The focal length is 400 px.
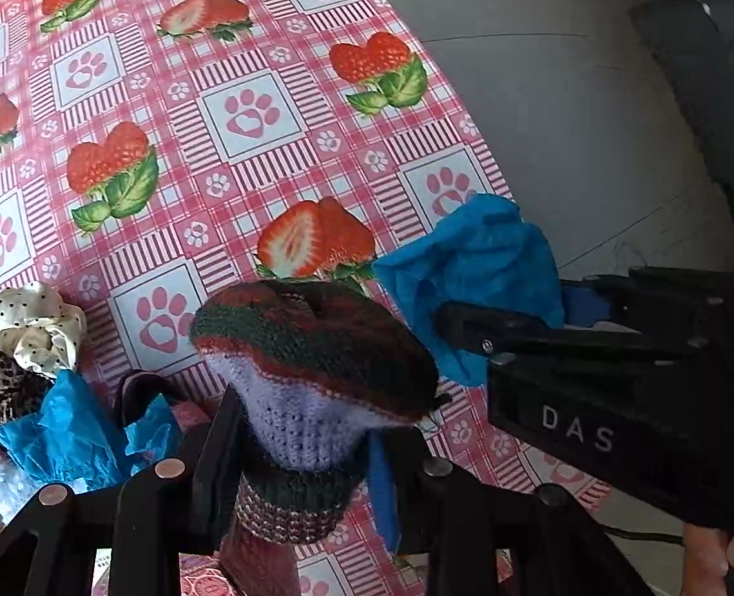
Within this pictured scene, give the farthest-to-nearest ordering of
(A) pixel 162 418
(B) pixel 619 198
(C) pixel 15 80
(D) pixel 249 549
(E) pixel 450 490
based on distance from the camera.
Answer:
(B) pixel 619 198 → (C) pixel 15 80 → (A) pixel 162 418 → (D) pixel 249 549 → (E) pixel 450 490

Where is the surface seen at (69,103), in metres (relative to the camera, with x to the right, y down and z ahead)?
(-0.253, -0.175, 0.244)

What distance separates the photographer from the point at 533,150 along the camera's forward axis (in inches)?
41.02

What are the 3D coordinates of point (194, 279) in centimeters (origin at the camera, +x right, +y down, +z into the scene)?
(-12.2, -1.3, 26.2)

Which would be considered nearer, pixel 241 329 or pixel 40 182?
pixel 241 329

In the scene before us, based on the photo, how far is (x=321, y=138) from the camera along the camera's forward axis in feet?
0.965

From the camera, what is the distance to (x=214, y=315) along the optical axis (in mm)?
91

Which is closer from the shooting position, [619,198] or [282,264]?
[282,264]

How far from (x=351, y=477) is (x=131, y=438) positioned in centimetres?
13.5

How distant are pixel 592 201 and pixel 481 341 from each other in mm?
1203

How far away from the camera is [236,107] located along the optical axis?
28.0 centimetres

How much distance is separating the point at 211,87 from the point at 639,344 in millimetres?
330

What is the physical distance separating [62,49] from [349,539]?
0.519 m

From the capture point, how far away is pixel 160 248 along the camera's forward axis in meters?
0.257

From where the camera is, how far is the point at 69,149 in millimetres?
242

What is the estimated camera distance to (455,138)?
318mm

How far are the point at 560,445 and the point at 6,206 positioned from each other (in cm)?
38.7

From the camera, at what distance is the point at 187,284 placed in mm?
260

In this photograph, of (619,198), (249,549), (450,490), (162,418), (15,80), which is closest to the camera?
(450,490)

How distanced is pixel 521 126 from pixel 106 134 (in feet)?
3.632

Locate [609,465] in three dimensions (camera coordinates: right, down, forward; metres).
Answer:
(0.051, 0.034, 0.065)

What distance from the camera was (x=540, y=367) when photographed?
93 mm

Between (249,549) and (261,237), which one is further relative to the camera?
(261,237)
